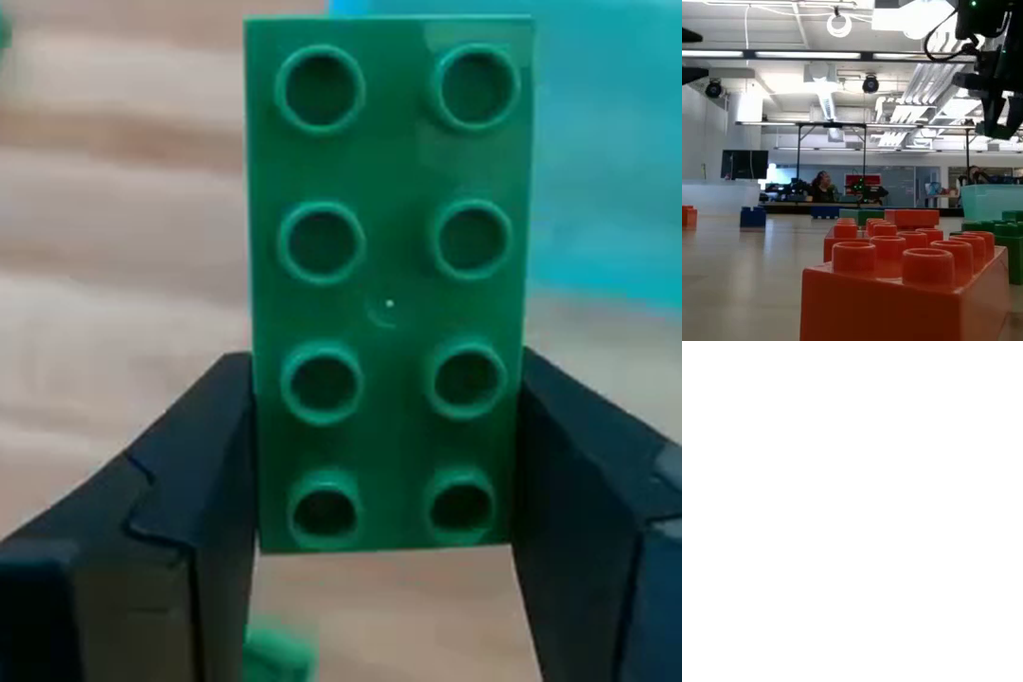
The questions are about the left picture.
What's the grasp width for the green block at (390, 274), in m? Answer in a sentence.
It's about 0.030 meters across.

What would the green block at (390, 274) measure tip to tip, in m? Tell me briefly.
Roughly 0.060 meters.

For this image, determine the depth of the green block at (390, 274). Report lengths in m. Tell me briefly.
Around 0.087 meters.

